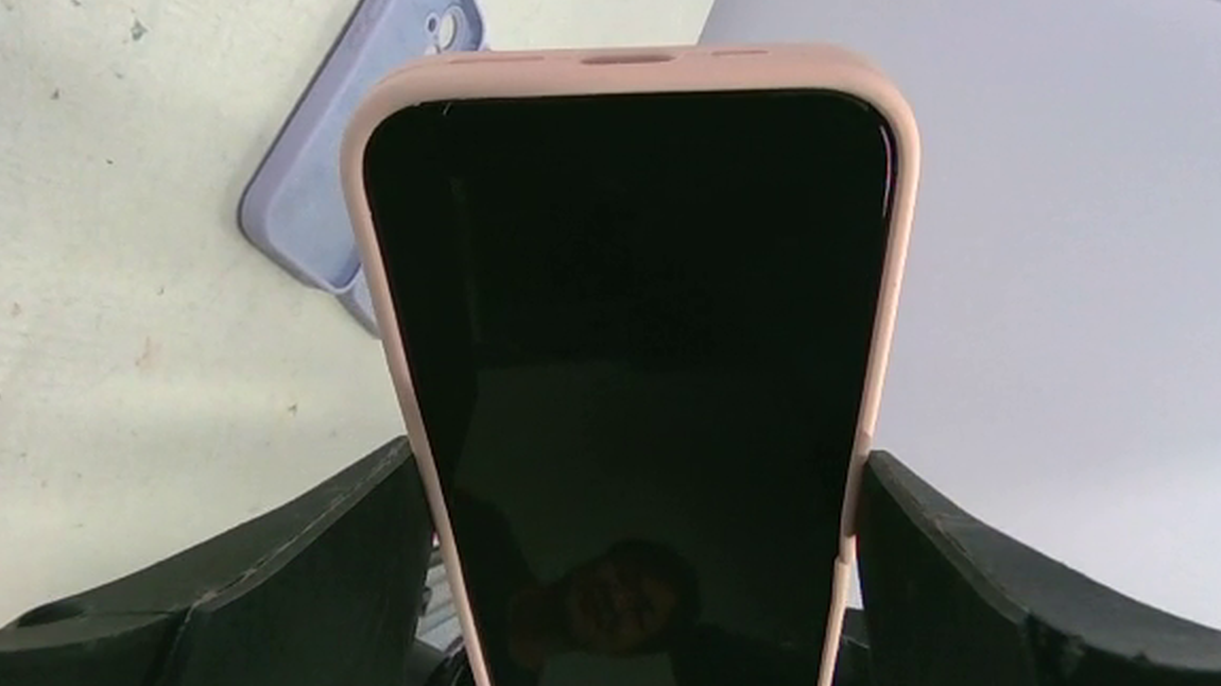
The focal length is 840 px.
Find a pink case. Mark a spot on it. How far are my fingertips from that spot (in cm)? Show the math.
Where the fingertips would meet: at (644, 462), depth: about 14.9 cm
Pink case: at (638, 381), depth: about 12.9 cm
Forward = object depth - fingertip depth = 12.9 - 14.9 = -2.0 cm
Right of the fingertips: about 0.0 cm
Down from the fingertips: about -1.5 cm
Straight-line distance = sqrt(forward^2 + right^2 + down^2) = sqrt((-2.0)^2 + 0.0^2 + (-1.5)^2) = 2.5 cm
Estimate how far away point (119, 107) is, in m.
0.242
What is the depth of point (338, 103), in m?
0.324
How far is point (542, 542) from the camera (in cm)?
14.7
